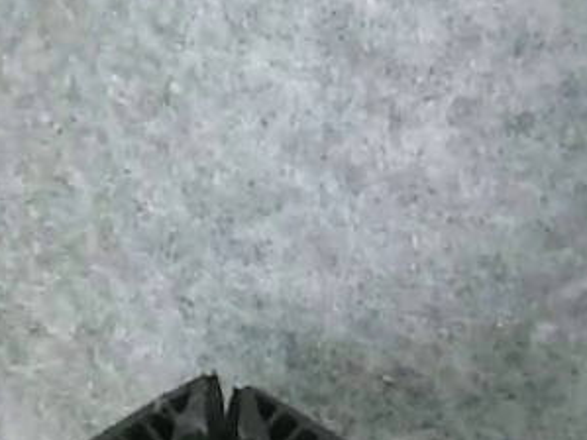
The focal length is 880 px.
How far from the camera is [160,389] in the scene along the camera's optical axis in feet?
0.496

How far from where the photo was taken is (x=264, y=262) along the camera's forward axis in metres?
0.158

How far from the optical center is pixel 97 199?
15.9cm

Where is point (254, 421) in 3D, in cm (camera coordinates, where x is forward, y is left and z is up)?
(12.0, 0.5, -2.8)

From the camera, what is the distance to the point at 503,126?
0.166 metres

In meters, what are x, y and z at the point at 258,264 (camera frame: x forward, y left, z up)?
(0.158, 0.006, -0.008)

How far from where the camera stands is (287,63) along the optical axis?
0.548ft

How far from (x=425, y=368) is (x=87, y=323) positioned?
6.0 cm

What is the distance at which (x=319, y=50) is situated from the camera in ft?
0.551

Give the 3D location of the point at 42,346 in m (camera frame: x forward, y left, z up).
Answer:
(0.151, 0.043, -0.022)

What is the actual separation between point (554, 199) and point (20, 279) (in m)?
0.097

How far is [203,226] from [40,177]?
0.099 ft

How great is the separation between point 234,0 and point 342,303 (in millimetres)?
61

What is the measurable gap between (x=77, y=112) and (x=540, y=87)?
8.6 centimetres

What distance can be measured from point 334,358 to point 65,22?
0.079 meters

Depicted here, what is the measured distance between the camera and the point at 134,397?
0.150 meters

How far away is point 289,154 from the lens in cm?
16.3

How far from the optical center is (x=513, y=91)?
16.8cm
